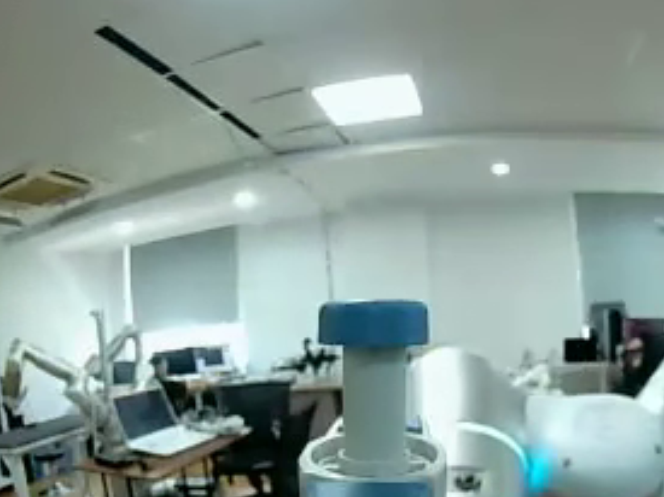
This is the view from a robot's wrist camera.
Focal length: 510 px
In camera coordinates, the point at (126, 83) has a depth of 2.577 metres.
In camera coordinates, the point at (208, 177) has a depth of 4.173 metres.
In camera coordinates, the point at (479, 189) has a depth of 5.073 metres.
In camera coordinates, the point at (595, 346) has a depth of 4.515 metres.
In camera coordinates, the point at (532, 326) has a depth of 4.871 metres.
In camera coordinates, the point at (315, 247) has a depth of 5.599 metres.
